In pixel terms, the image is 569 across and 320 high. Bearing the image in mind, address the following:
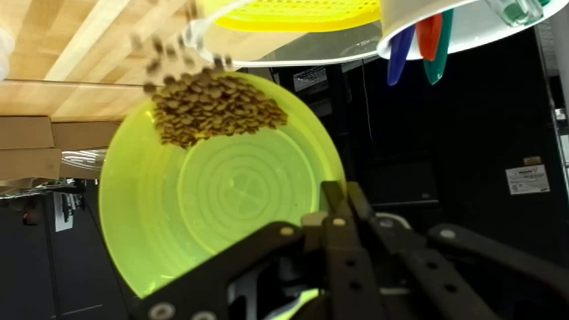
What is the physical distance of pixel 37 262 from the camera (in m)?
4.738

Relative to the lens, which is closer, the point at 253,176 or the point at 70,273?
the point at 253,176

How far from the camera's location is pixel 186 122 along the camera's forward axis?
0.627ft

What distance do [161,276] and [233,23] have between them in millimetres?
299

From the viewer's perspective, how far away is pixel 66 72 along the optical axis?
0.526 metres

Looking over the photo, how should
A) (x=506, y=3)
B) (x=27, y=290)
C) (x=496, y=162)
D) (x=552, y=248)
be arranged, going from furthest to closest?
(x=27, y=290), (x=496, y=162), (x=552, y=248), (x=506, y=3)

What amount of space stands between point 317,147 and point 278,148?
2.1cm

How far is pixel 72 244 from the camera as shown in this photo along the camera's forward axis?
4.912 m

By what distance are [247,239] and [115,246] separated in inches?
4.01

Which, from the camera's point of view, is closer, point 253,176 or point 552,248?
point 253,176

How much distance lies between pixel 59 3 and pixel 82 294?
550.4cm

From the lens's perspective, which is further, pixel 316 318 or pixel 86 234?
pixel 86 234

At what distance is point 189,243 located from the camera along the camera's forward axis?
0.651 ft

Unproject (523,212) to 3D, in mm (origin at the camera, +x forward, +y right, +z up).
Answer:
(1040, 659, -145)

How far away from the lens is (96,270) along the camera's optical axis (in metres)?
4.961

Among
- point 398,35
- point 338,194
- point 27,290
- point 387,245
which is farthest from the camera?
point 27,290

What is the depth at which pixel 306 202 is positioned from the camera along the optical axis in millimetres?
195

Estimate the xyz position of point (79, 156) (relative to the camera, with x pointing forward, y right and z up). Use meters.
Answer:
(1.074, -0.597, 0.010)

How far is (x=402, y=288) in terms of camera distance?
100 mm

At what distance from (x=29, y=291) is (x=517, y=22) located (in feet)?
19.271

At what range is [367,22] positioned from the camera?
448 millimetres

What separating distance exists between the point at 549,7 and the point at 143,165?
0.713 ft

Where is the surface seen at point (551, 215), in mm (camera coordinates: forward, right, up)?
(987, 697, -147)
